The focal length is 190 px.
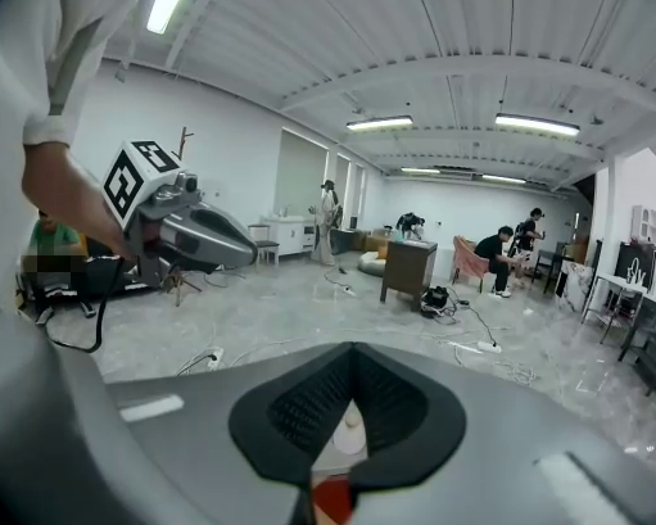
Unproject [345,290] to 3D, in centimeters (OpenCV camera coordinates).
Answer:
(23.5, 37.8, 254.7)

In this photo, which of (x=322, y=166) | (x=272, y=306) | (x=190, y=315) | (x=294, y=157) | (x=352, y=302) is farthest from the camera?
(x=322, y=166)

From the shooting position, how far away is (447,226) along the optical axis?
15.806ft

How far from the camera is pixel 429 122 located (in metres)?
2.737

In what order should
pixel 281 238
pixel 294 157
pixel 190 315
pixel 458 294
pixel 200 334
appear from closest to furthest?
pixel 200 334 → pixel 190 315 → pixel 458 294 → pixel 281 238 → pixel 294 157

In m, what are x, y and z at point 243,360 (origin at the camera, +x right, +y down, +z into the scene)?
(-0.578, 0.654, 1.204)

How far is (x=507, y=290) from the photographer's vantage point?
8.147 ft

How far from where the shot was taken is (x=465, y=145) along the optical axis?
317.7 centimetres

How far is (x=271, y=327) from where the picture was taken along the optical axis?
5.302 feet

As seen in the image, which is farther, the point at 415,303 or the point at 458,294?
the point at 458,294

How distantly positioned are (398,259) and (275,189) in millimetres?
2685

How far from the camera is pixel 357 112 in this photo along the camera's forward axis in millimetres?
2770

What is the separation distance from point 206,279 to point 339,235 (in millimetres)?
2820

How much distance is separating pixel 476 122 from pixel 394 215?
346.5cm

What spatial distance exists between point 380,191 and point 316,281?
4068mm

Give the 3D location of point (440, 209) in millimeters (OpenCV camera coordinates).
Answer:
(3229, -1505, 4819)

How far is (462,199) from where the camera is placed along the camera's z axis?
4.447 meters

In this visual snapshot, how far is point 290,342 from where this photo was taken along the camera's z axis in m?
1.460

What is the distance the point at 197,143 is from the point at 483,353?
163.92 inches

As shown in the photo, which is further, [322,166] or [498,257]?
[322,166]

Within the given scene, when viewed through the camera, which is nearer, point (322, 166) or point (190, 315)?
point (190, 315)

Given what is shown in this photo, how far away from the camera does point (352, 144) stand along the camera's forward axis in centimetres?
428.4

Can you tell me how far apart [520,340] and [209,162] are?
14.766 feet
